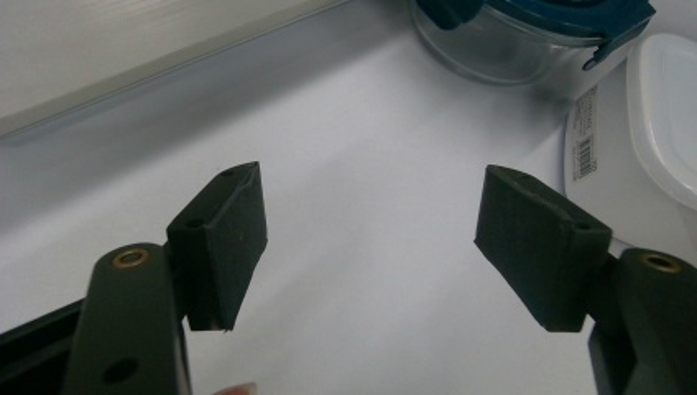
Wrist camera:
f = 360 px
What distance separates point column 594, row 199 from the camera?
That's 20.3 centimetres.
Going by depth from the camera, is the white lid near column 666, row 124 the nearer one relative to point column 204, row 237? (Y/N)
N
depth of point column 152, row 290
6.3 centimetres.
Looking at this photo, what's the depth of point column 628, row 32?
Roughly 22.1 centimetres.
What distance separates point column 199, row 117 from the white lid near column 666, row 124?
They're about 24.2 centimetres apart.
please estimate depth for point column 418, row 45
The depth is 25.7 centimetres.
